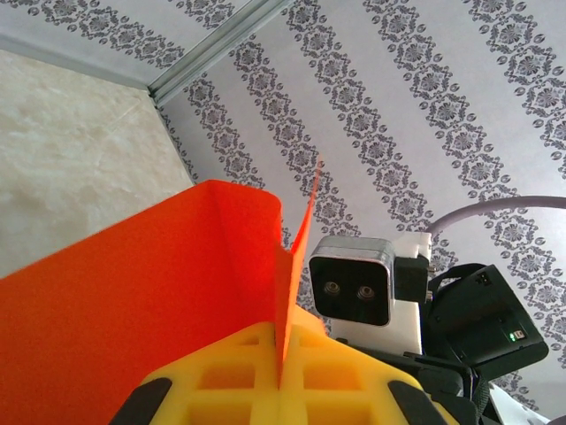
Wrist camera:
<question>Estimate how far from the lens the point at (184, 363) is. Give it in cm.</question>
<answer>7.0</answer>
<question>Estimate how far from the lens the point at (336, 189) is. Give it in cm.</question>
<answer>69.1</answer>
<question>Estimate how far from the lens the point at (110, 77) is. Give it in cm.</question>
<answer>63.9</answer>
